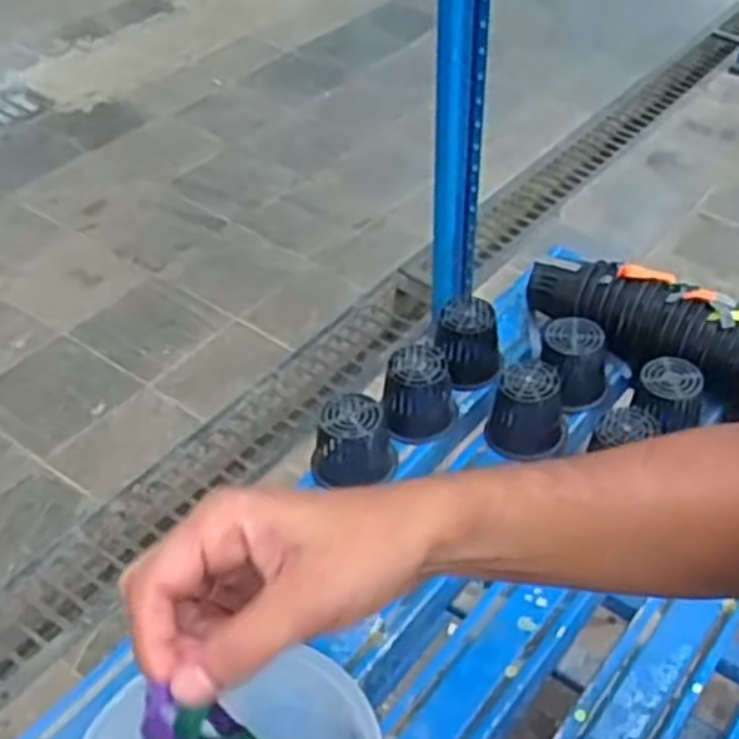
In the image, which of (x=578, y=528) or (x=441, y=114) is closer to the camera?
(x=578, y=528)

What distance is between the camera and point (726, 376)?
2.701 ft

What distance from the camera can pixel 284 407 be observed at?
6.841 feet

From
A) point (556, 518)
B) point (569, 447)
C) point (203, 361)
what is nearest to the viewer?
point (556, 518)

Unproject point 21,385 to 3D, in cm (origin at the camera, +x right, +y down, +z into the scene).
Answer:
(-76.6, 4.3, 208.5)

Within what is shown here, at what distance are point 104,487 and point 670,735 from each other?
150.9cm

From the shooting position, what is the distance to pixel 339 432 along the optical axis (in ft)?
2.545

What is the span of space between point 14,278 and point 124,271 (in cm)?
25.8

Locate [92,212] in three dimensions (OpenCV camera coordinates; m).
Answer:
(-0.746, -0.418, 2.598)

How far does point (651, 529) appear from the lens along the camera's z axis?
40.4 cm

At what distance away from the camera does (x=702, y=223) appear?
2.482m

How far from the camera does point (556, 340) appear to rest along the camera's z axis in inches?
33.00

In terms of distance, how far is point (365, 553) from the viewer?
1.170ft

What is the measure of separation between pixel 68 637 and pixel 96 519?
0.268m

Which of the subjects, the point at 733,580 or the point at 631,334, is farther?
the point at 631,334

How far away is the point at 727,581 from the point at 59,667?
143.3 centimetres

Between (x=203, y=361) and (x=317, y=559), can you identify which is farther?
(x=203, y=361)

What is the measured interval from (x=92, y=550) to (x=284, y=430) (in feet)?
1.526

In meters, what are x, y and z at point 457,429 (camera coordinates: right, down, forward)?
(0.086, 0.059, 0.861)

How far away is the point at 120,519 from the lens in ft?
6.064

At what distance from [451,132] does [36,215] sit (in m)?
1.256

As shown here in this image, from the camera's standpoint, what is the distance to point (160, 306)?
2.277 meters

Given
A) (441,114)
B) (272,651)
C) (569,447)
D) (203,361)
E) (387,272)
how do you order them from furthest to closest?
(387,272)
(203,361)
(441,114)
(569,447)
(272,651)
